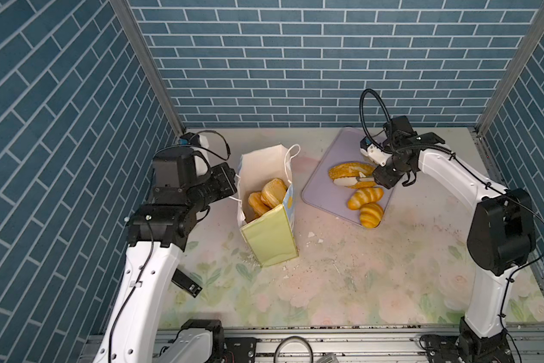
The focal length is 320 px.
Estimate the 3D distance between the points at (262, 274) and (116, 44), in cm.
77.0
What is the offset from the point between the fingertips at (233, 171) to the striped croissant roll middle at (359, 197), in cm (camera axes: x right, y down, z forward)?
32.7, 9.6, 26.3
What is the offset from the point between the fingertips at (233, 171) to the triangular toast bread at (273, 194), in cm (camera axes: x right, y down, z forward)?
8.0, 6.5, 8.4
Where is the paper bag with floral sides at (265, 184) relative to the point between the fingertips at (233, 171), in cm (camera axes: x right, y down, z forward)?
5.6, 4.1, 11.0
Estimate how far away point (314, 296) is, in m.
0.843
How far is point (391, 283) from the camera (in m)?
0.866
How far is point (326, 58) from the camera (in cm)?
104.8
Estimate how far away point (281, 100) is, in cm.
118.9
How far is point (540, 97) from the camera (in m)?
0.954
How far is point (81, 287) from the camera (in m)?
0.750
